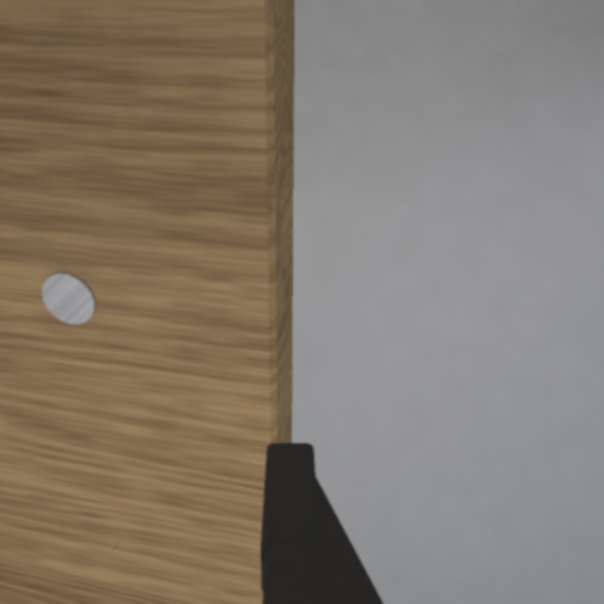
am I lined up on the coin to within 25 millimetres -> no
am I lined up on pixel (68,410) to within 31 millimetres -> no
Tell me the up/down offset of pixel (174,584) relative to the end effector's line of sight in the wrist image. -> 147 millimetres down.
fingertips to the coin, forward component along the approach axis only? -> 104 millimetres along the approach axis.
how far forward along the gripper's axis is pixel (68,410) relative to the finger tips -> 117 millimetres in the pointing direction.
